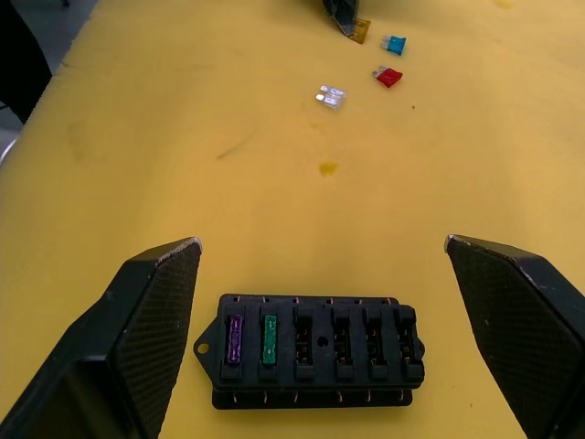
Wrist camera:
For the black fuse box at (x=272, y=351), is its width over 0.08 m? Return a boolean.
false
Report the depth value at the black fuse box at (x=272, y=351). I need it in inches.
around 6.0 in
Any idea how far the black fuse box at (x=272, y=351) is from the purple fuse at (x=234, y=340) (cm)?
around 1.7 cm
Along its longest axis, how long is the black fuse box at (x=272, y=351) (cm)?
around 10.6 cm
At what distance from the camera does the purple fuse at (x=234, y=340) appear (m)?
around 0.152 m
